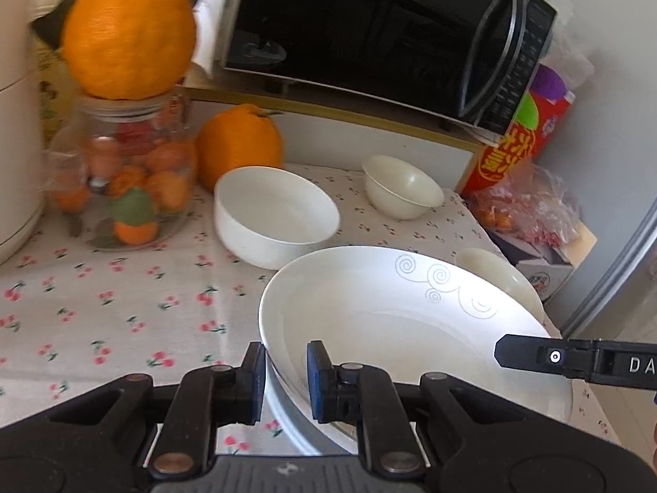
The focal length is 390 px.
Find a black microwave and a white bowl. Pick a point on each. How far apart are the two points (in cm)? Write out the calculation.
Black microwave: pixel (385, 4), depth ≈ 36.3 cm
White bowl: pixel (273, 216), depth ≈ 36.6 cm
Gap in the image plane ≈ 28.4 cm
Depth gap = 36.6 - 36.3 = 0.3 cm
Total distance = √(gap in the image plane² + depth gap²) = √(28.4² + 0.3²) = 28.4 cm
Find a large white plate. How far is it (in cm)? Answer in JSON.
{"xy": [411, 314], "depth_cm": 22.3}
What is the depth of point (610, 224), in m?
0.646
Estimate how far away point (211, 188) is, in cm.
38.7
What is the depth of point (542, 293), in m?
0.756
